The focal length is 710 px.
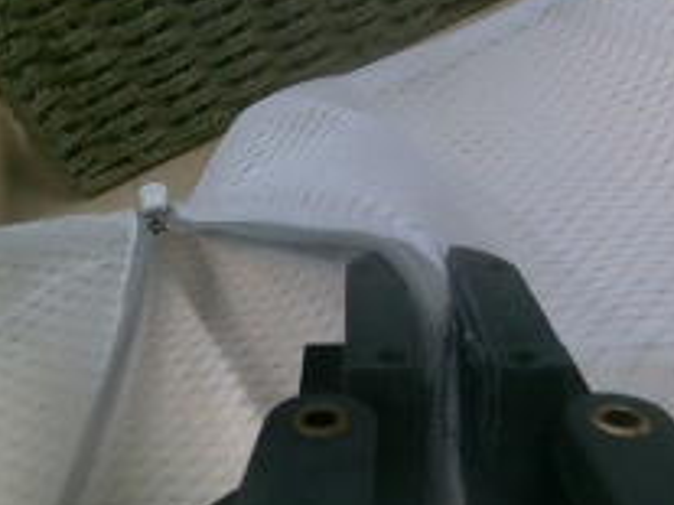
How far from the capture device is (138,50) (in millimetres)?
287

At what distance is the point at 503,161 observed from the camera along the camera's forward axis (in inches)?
10.07

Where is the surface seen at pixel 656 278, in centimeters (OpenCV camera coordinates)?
(9.3, 0.8, 20.3)

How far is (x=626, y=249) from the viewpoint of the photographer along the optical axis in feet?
0.700

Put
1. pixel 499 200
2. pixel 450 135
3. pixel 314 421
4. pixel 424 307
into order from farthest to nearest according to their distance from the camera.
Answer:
pixel 450 135
pixel 499 200
pixel 424 307
pixel 314 421

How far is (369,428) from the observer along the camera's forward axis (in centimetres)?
6.9

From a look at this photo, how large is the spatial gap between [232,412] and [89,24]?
16.4cm

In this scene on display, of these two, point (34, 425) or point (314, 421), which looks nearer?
point (314, 421)

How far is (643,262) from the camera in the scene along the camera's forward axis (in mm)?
209

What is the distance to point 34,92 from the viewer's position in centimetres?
28.3

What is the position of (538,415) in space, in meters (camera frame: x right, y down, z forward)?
(0.022, 0.018, 0.076)

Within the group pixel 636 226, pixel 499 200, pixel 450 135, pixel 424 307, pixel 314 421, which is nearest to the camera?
pixel 314 421

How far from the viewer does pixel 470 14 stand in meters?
0.333

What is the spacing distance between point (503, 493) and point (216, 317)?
165 millimetres

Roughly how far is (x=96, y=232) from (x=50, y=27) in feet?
0.263

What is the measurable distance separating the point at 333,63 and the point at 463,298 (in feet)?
0.805

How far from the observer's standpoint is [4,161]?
1.172 feet

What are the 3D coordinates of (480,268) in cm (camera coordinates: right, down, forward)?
(2.1, 0.2, 10.4)

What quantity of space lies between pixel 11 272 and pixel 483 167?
17.6cm

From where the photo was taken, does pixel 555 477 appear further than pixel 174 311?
No

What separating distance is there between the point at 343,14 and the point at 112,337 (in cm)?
17.1

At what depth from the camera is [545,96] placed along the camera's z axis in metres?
0.275

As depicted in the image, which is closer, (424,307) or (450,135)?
(424,307)
